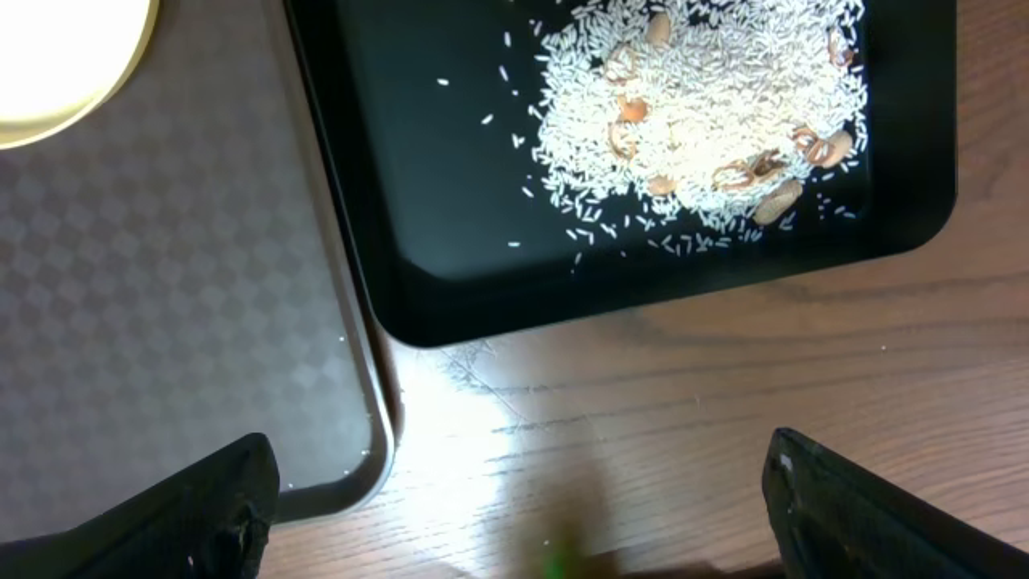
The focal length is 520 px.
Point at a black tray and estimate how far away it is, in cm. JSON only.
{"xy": [434, 242], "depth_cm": 27.2}
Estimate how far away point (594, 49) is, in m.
0.252
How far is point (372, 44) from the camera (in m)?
0.250
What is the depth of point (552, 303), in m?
0.271
